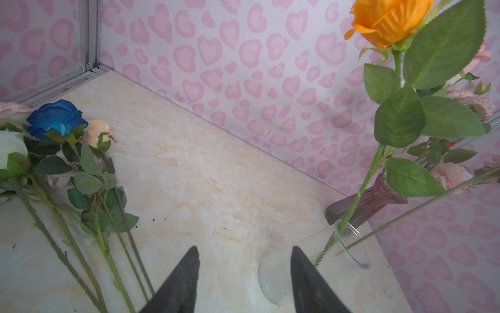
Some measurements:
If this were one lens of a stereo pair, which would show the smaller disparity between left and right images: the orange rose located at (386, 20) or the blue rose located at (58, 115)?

The blue rose.

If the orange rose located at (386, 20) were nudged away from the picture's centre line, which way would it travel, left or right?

Right.

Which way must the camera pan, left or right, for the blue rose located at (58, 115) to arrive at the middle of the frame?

Left.

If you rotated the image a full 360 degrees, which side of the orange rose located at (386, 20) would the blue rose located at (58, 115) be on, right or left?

Left.

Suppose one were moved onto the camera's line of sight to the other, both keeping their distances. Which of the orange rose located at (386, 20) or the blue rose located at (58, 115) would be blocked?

The blue rose.

